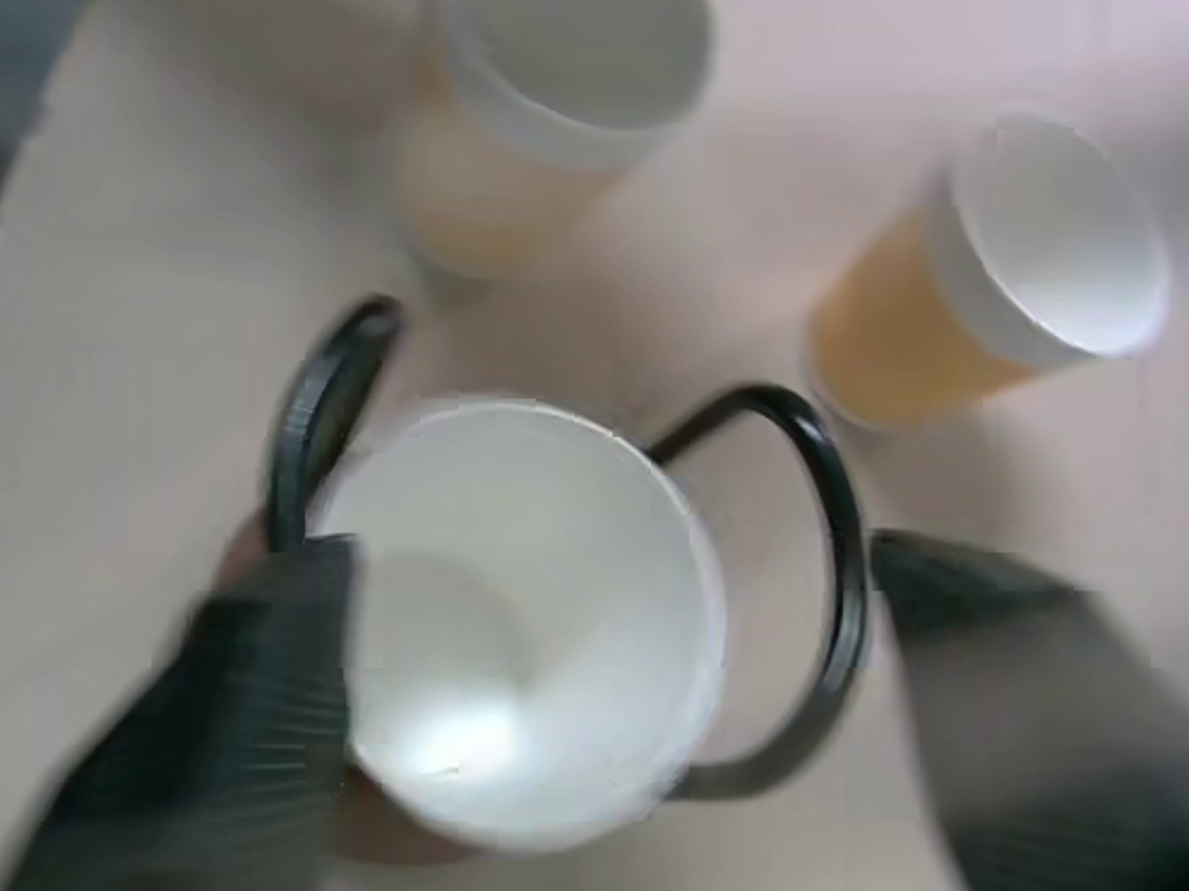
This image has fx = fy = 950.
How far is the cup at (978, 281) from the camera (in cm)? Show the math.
Actual span ≈ 6.4 cm
Edge pixels: (944, 173), (1012, 386)
Apparent span = √((1012 − 944)² + (386 − 173)²) = 224 px
Depth = focal length × actual span / apparent span = 950 × 6.4 / 224 = 27.1 cm
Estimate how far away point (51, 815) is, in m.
0.06
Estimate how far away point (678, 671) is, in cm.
17.4
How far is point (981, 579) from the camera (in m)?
0.08
